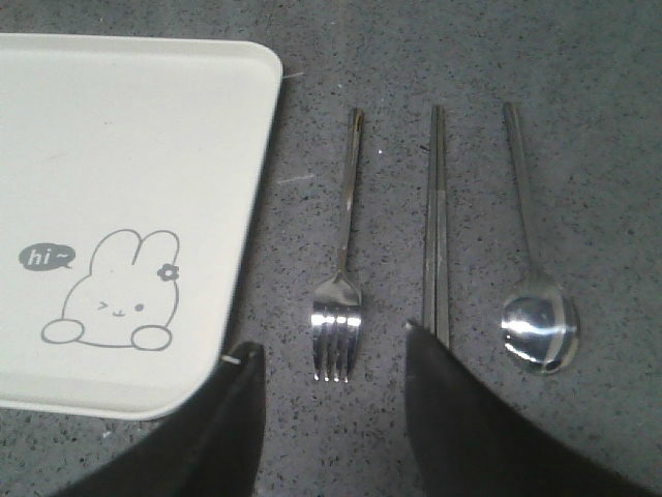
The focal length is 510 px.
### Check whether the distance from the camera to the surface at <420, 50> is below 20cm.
no

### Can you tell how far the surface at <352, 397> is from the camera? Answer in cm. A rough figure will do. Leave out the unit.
24

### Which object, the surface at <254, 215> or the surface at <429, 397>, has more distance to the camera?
surface at <254, 215>

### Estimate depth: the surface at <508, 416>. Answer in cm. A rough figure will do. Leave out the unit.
8

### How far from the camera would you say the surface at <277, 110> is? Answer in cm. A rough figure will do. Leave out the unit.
35

